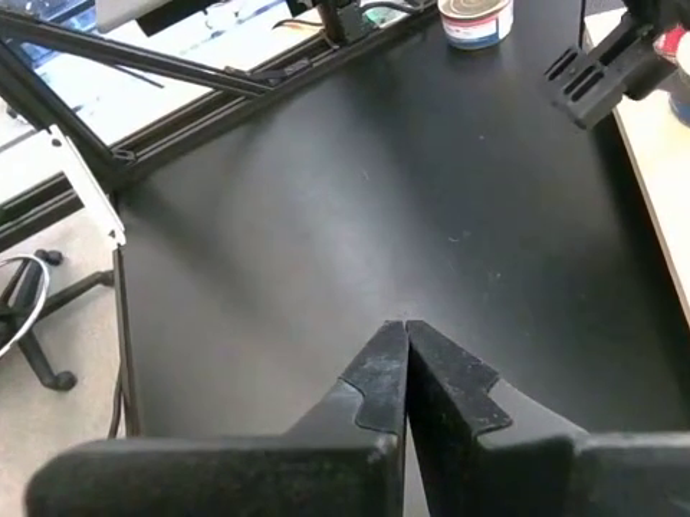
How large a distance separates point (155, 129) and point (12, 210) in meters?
0.222

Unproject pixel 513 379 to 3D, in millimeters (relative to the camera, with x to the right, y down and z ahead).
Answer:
(121, 87, 329)

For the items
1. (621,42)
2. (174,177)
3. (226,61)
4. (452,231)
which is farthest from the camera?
(226,61)

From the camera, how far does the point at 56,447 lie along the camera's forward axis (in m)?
1.464

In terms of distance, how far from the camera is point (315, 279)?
0.436 m

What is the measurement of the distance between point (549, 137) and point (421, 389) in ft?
1.387

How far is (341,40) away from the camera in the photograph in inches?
24.00

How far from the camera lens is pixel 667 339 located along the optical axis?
31.0 centimetres

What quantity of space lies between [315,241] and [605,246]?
0.256 metres

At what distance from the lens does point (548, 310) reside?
348 mm

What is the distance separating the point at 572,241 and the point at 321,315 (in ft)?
0.717

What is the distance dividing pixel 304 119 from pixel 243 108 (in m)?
0.093

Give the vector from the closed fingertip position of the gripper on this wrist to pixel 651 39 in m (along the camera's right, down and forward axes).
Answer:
(0.164, -0.147, 0.157)

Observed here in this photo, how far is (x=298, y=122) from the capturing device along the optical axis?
0.578 meters

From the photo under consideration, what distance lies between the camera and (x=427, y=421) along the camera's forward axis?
82 millimetres

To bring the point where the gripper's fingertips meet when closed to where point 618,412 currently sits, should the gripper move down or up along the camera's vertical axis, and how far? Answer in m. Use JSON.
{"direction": "down", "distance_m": 0.082}

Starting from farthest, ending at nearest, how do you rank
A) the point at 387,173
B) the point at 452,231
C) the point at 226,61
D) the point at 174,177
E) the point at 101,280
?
the point at 101,280, the point at 226,61, the point at 174,177, the point at 387,173, the point at 452,231

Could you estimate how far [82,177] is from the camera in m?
0.550

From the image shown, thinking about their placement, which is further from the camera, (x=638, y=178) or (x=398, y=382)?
(x=638, y=178)

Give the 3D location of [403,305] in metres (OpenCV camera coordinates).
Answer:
(0.049, 0.039, 0.391)

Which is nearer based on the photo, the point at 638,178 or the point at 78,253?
the point at 638,178

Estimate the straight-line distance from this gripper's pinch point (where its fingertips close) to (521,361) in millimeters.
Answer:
259

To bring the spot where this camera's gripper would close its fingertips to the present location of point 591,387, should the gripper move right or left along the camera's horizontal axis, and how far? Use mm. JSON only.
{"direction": "right", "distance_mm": 152}

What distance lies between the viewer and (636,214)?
36.7 centimetres

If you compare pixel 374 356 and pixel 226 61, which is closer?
pixel 374 356

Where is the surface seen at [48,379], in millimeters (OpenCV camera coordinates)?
(-960, 394, 1547)

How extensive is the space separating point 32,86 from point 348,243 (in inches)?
15.54
